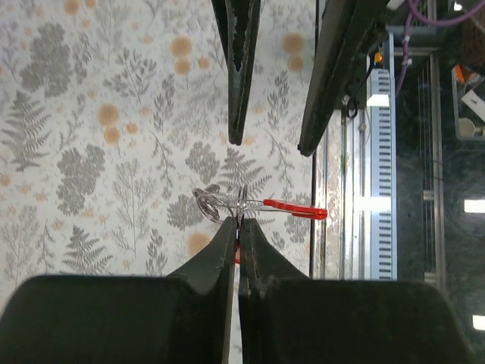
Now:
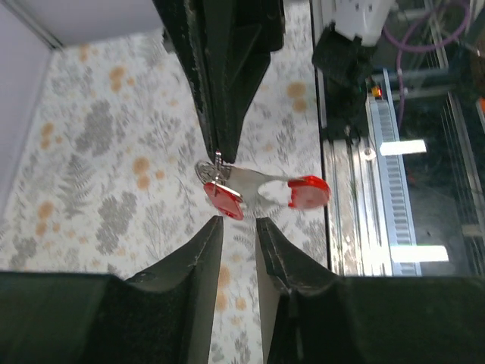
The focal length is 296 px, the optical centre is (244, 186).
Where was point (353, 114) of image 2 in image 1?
[353, 82]
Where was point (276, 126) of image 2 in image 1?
[268, 84]
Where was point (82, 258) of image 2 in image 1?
[42, 217]
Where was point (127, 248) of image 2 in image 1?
[95, 209]
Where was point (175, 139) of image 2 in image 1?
[149, 86]
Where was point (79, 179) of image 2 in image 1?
[29, 123]
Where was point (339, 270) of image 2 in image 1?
[321, 244]
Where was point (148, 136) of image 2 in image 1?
[116, 78]
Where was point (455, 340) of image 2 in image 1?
on the gripper
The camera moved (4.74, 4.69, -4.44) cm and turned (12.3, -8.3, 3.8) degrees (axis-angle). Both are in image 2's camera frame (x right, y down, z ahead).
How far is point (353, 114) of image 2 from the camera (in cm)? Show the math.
Same point in image 1: (353, 82)
Lens distortion: small
Corrected for the turn = (353, 82) rotated by (-12.3, 8.3, -3.8) degrees = (392, 137)
Disparity in x = 392 − 353 = 39 px
Pixels from centre = 392 − 244 = 148 px
Depth = (focal length × move right − pixels from centre × move ahead) / disparity = (296 × 4.74 − 148 × (-4.44)) / 39 = (1403.04 − (-657.12)) / 39 = 2060.16 / 39 = 52.8 cm
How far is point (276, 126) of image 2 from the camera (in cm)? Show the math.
Same point in image 1: (268, 84)
Lens distortion: small
Corrected for the turn = (268, 84) rotated by (-12.3, 8.3, -3.8) degrees = (305, 147)
Disparity in x = 305 − 276 = 29 px
Pixels from centre = 305 − 244 = 61 px
Depth = (focal length × move right − pixels from centre × move ahead) / disparity = (296 × 4.74 − 61 × (-4.44)) / 29 = (1403.04 − (-270.84)) / 29 = 1673.88 / 29 = 57.7 cm
